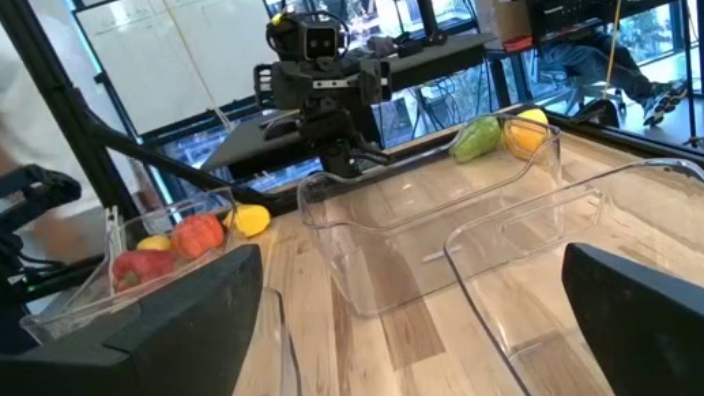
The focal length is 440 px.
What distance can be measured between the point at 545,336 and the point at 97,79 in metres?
3.746

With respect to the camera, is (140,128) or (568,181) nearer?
(568,181)

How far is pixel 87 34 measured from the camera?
327.5cm

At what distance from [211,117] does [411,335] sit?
3.416 m

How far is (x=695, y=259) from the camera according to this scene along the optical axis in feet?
1.109

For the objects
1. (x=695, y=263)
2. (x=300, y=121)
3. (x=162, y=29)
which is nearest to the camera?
(x=695, y=263)

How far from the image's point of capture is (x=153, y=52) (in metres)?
3.332

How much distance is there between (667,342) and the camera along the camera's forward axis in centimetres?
7.1

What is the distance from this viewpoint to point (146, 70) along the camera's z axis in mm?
3363

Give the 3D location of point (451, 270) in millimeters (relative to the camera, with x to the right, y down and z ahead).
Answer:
(101, 73, 443)

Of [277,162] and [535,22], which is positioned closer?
[277,162]

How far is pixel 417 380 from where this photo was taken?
328 mm

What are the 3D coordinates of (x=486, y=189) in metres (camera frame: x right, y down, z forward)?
(0.183, -0.011, 0.588)

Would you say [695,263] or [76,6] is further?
[76,6]

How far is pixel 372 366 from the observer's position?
0.358 m

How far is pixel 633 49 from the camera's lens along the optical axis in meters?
3.183

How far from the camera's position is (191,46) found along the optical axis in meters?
3.337

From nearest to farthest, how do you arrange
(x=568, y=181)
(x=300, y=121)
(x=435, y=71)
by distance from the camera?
1. (x=568, y=181)
2. (x=300, y=121)
3. (x=435, y=71)

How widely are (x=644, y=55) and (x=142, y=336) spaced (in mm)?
4030

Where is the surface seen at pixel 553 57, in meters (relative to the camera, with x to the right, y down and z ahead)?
(1.471, -1.021, 3.097)

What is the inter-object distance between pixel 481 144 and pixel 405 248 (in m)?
0.315

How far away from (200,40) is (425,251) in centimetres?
334.3

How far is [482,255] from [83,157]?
0.641 metres
